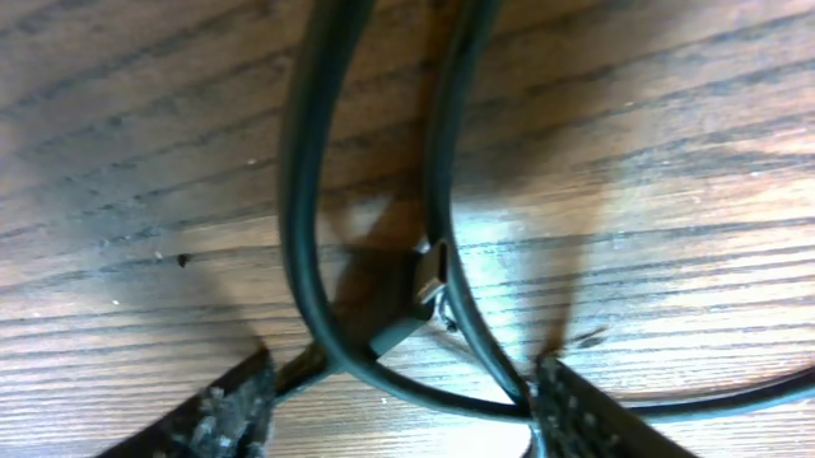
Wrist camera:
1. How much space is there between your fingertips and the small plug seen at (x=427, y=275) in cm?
That's about 3.6 centimeters.
